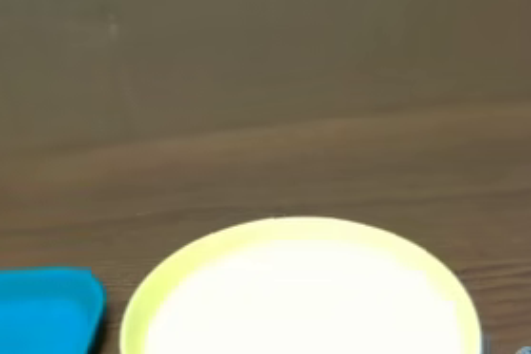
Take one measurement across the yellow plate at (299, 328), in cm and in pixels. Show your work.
Physical size ≈ 18.0 cm
Edge pixels: (120, 341), (480, 341)
Size in pixels = 480 - 120 = 360 px
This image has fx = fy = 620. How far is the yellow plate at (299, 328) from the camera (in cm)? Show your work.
Distance = focal length × physical size / size in pixels = 620 × 18.0 / 360 = 31.0 cm
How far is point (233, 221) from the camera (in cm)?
47.2
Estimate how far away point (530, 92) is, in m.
0.581
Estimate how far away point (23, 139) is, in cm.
66.5
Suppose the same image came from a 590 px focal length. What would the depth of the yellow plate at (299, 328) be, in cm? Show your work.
Distance = focal length × physical size / size in pixels = 590 × 18.0 / 360 = 29.5 cm
